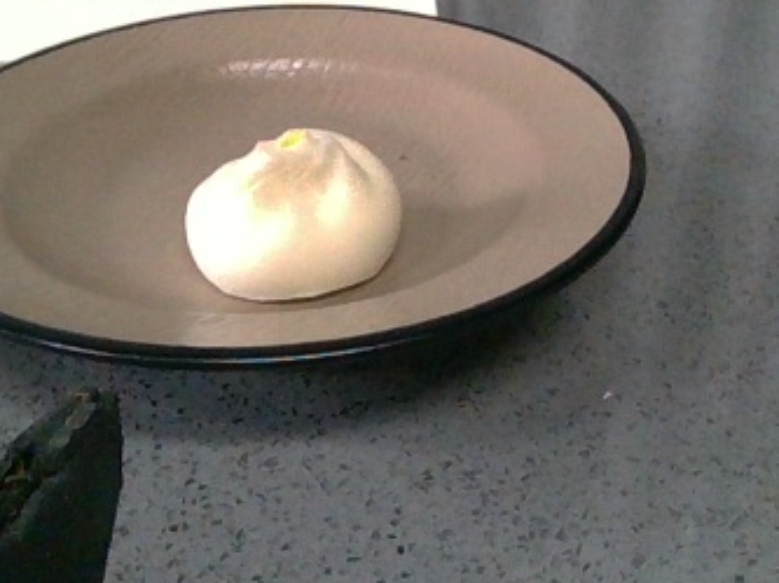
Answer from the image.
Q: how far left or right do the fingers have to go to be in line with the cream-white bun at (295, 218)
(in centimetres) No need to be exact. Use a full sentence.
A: The sideways correction needed to align the end effector with the cream-white bun at (295, 218) is 4 centimetres left.
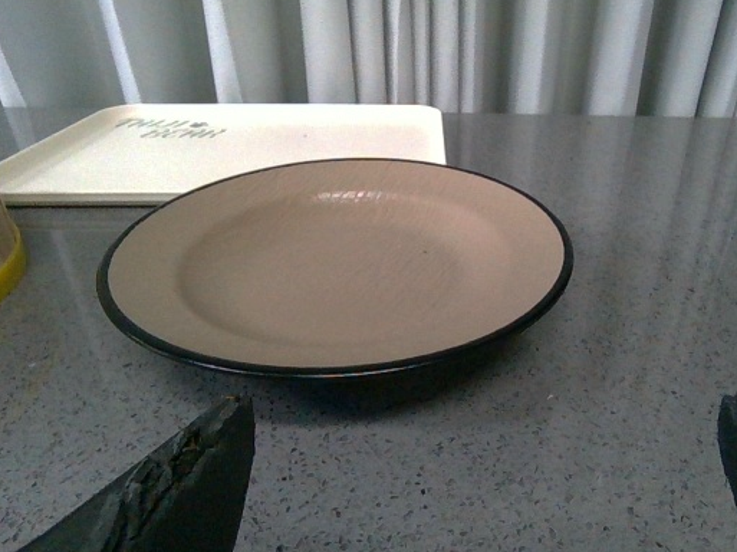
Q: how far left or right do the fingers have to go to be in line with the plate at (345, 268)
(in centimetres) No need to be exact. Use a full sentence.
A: The sideways correction needed to align the end effector with the plate at (345, 268) is 5 centimetres left.
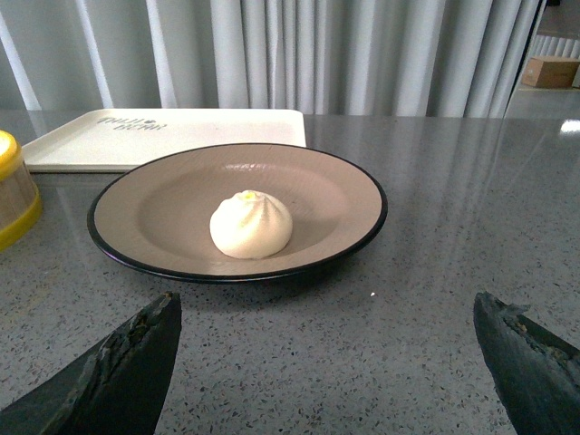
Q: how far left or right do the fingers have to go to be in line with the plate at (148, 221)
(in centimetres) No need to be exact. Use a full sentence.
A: The sideways correction needed to align the end effector with the plate at (148, 221) is 12 centimetres left.
